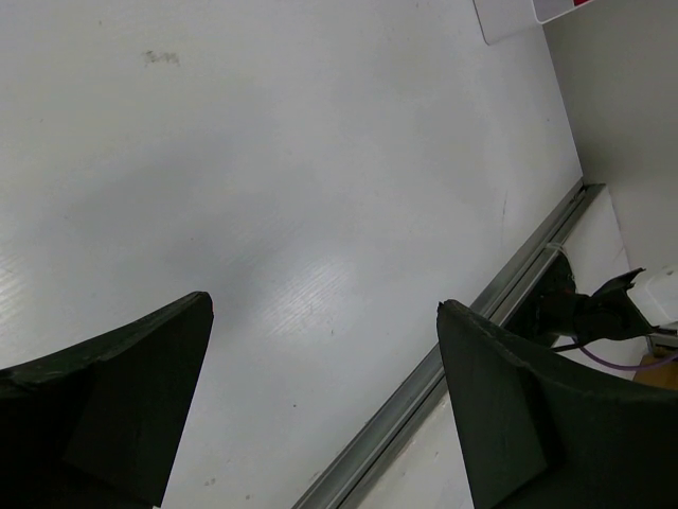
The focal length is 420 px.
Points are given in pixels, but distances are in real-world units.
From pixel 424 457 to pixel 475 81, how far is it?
18.30 inches

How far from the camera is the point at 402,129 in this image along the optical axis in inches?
17.87

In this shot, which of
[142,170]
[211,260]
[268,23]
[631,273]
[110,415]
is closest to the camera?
[110,415]

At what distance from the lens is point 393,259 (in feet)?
1.482

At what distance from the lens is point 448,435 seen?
19.91 inches

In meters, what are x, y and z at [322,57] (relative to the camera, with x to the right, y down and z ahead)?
(-0.016, -0.190, 0.392)

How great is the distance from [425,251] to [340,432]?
0.709 ft

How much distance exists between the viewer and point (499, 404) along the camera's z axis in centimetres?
9.1

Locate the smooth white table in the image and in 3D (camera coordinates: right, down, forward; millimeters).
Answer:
(264, 159), at (-65, -86, 361)

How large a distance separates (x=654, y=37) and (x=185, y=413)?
29.46 inches

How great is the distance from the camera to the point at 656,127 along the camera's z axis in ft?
2.069

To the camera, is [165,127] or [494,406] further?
[165,127]

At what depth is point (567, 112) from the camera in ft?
2.255

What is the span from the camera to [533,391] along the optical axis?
7.6 centimetres

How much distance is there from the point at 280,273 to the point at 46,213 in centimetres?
17.9

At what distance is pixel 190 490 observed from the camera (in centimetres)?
33.2

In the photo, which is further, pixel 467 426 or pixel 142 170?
pixel 142 170

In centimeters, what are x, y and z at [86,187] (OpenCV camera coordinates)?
(-17.4, -4.9, 28.5)
